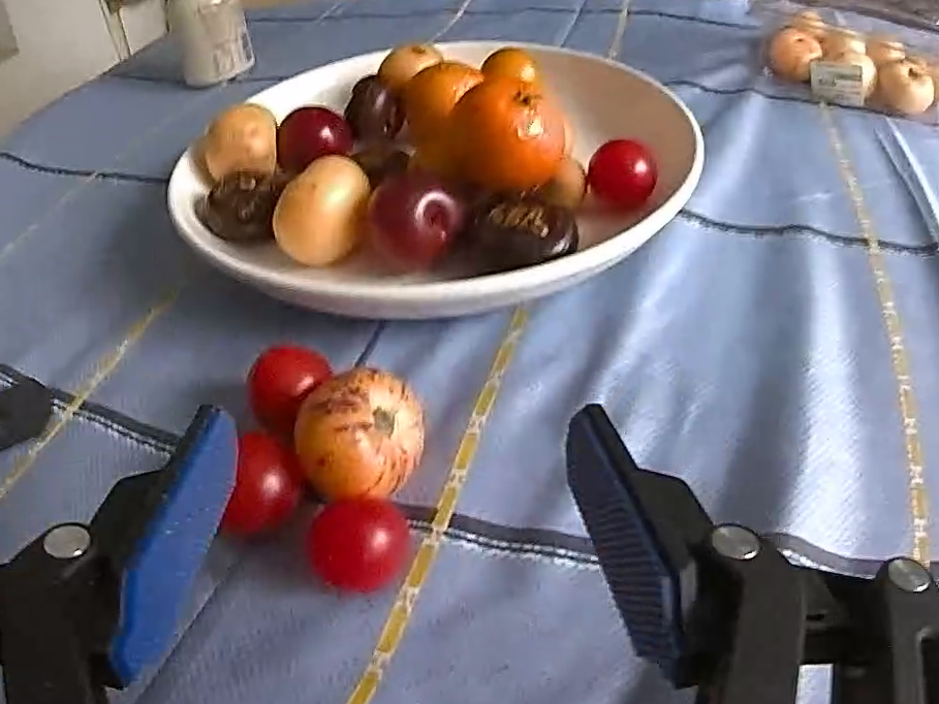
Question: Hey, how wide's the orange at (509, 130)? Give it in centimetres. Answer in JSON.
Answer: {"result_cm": 4.0}

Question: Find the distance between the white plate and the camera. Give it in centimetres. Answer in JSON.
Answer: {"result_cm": 33.4}

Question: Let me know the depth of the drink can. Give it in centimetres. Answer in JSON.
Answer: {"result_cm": 47.5}

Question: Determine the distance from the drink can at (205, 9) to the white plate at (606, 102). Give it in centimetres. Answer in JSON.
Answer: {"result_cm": 33.0}

